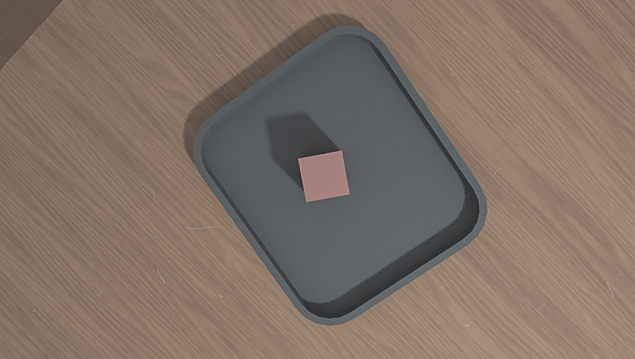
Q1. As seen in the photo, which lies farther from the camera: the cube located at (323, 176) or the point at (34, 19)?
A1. the point at (34, 19)

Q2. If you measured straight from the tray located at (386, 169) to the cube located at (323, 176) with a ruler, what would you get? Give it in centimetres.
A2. 6.5 cm

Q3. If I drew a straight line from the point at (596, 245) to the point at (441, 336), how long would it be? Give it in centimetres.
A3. 15.9 cm

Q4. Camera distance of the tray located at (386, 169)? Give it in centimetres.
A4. 31.8 cm

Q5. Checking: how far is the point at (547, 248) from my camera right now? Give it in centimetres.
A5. 32.1 cm

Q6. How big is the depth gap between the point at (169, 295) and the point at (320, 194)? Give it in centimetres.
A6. 5.2 cm

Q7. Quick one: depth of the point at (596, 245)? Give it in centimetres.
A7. 31.9 cm

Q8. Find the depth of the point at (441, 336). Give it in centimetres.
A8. 33.1 cm

